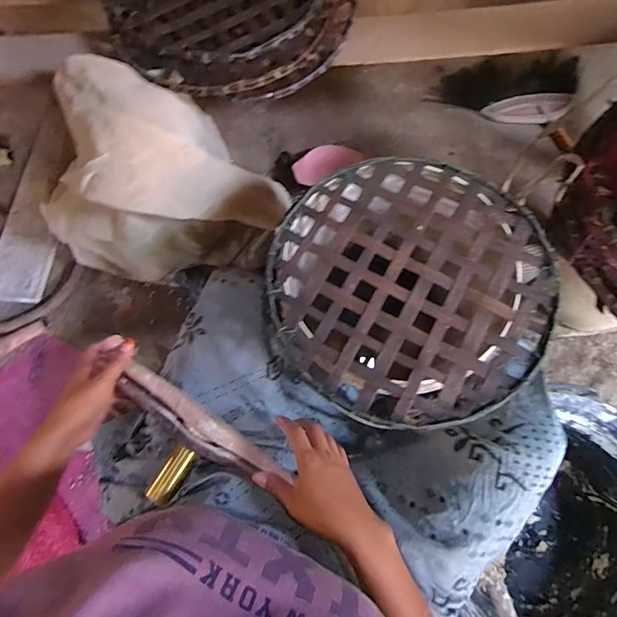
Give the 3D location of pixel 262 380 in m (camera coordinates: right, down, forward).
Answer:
(-0.066, 0.103, 0.582)

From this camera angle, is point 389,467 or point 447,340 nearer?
point 447,340

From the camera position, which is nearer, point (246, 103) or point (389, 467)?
point (389, 467)

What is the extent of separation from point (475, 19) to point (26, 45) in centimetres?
80.7

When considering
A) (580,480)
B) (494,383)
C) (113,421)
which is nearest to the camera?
(494,383)

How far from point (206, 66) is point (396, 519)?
26.87 inches

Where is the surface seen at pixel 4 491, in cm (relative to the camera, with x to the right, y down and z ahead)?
(-30.0, 18.0, 40.1)

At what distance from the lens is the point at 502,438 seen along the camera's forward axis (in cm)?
49.1

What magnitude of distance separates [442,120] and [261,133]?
46.2 cm

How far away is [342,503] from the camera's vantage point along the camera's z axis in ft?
1.371

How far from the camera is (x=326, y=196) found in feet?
1.847

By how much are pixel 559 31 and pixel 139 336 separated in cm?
97.4

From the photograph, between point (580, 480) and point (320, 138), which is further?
point (320, 138)

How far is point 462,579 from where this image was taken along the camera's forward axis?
19.05 inches

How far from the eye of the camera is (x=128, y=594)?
0.765 feet

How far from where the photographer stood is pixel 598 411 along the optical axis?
26.64 inches

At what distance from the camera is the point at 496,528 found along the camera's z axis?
474 millimetres

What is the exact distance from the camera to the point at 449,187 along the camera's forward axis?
21.55 inches

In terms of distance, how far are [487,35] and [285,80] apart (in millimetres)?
369

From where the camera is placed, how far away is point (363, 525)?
408 millimetres

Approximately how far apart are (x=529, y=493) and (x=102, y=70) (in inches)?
30.66

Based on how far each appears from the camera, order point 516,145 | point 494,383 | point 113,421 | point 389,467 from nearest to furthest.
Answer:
point 494,383
point 389,467
point 113,421
point 516,145

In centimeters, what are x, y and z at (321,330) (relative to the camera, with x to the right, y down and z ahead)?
(1.6, 2.7, 49.4)
